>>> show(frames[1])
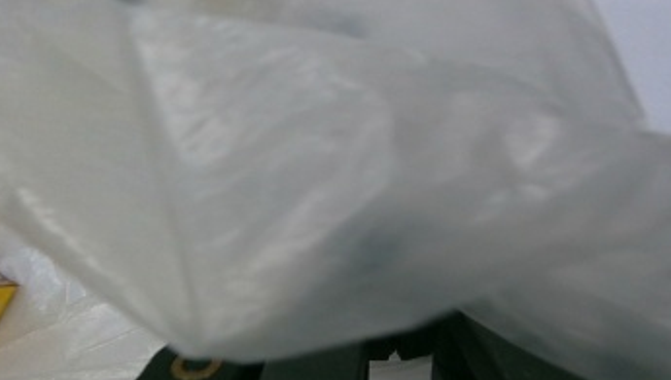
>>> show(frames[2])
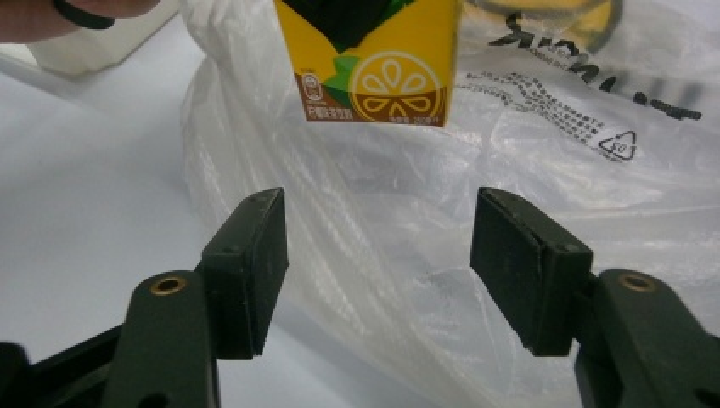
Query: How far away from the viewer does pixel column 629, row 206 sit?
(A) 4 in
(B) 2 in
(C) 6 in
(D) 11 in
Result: C
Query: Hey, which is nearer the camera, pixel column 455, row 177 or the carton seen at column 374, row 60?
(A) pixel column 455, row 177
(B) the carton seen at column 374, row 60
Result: B
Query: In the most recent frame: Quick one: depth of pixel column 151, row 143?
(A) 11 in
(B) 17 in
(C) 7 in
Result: A
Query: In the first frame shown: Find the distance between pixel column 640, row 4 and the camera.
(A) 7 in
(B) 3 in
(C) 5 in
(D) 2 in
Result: C
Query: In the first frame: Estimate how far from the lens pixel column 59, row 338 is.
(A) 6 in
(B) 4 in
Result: B
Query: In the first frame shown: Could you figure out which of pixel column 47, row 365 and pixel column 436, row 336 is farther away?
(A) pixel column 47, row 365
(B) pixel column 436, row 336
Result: A
